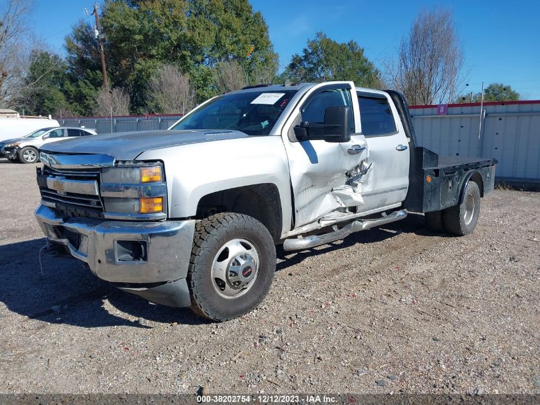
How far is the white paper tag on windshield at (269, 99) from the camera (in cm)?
466.0
